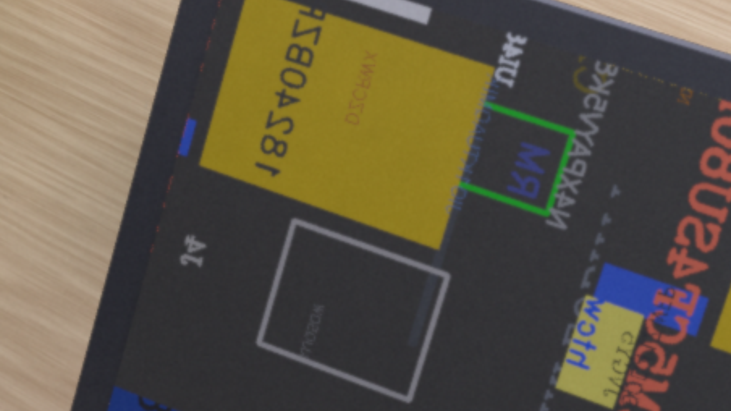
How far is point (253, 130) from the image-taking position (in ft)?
1.039

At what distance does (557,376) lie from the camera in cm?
30.5

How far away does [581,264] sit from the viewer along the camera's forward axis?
11.82 inches

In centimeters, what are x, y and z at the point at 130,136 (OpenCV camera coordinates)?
(-8.6, -2.5, 53.7)

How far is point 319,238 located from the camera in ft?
1.035

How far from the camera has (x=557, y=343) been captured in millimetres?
304

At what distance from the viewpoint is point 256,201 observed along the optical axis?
1.045 feet

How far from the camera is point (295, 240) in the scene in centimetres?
31.7

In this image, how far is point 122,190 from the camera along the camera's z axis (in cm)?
51.6

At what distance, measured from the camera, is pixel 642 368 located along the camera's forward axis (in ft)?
0.982
